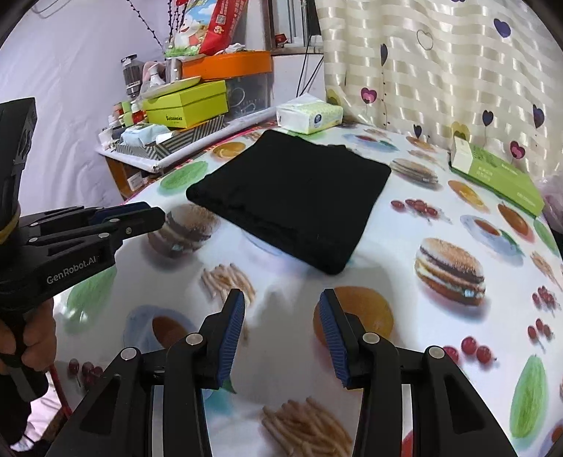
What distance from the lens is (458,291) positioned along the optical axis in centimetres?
16.2

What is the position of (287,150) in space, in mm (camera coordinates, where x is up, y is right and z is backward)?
(114, 8, -316)

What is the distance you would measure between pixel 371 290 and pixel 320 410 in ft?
0.346

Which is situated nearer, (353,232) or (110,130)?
(353,232)

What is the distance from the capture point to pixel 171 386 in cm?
4.9

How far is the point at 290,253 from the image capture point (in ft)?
0.686

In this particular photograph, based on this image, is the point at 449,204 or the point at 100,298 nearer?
the point at 100,298

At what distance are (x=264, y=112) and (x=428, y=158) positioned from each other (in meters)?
0.512

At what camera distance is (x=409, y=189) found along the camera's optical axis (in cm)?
28.9

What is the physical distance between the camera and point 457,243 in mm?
206

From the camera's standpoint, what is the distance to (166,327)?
158 millimetres

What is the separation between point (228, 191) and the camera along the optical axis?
24.4cm

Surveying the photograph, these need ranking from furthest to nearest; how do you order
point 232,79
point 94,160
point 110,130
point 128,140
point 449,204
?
point 94,160
point 110,130
point 232,79
point 128,140
point 449,204

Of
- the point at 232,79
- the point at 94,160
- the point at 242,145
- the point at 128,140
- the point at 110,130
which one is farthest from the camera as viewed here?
the point at 94,160

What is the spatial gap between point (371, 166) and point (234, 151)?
0.246 m

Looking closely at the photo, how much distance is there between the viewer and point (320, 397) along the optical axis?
0.116m

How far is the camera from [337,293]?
0.580ft

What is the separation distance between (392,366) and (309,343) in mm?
100

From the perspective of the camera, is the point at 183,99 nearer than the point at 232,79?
Yes

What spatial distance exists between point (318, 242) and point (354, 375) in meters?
0.129

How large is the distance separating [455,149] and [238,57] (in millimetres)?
585

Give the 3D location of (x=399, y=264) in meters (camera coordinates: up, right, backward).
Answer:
(-0.033, 0.113, -0.194)

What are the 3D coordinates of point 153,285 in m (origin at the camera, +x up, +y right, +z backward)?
(-0.055, -0.124, -0.190)
